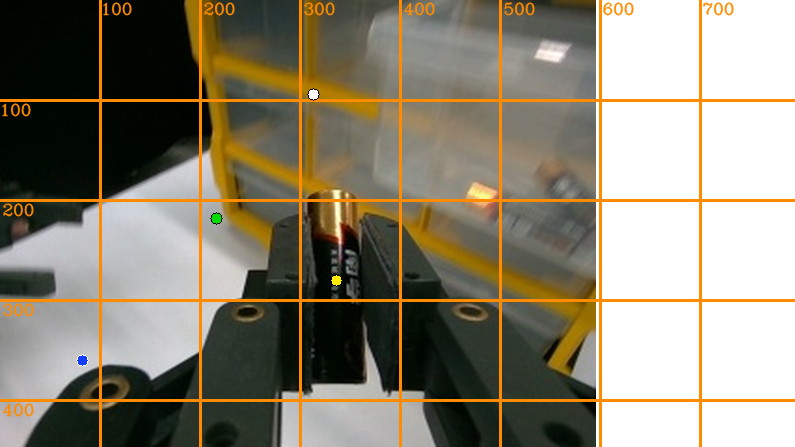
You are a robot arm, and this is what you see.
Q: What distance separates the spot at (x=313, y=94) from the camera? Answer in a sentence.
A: The camera is 33.4 centimeters from the spot at (x=313, y=94).
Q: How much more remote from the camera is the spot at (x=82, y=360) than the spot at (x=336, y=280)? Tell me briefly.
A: Approximately 27.7 centimeters.
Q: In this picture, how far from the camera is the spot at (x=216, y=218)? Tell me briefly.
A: Looks like 54.3 centimeters.
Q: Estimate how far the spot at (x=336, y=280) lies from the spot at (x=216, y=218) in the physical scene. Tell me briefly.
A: 45.6 centimeters or so.
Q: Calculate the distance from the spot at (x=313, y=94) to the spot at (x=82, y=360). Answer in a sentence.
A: It comes to 32.3 centimeters.
